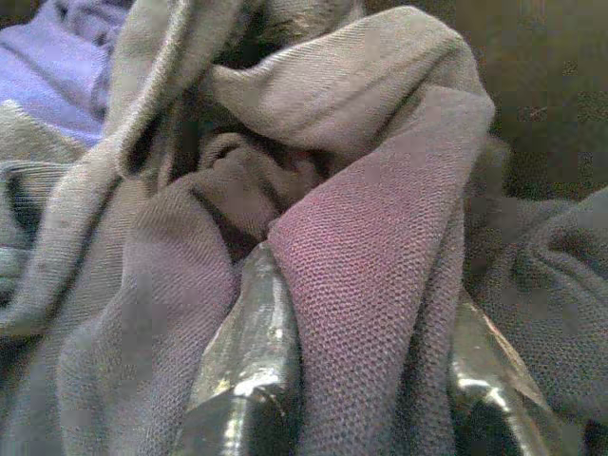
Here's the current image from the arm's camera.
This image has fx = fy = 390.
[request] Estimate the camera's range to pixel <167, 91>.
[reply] 9.1 cm.
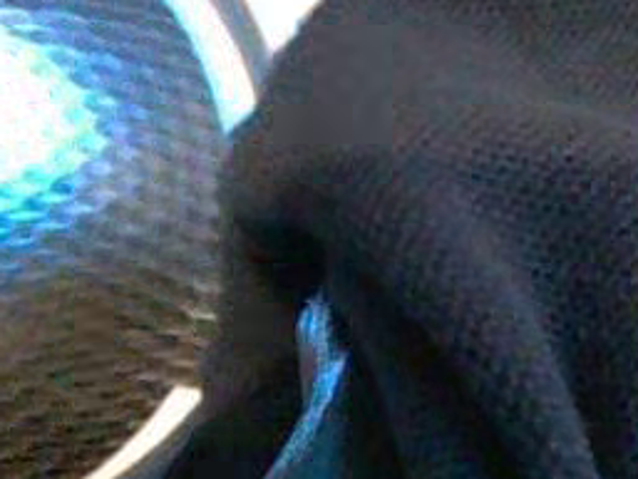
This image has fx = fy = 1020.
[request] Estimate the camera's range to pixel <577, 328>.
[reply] 6.2 cm.
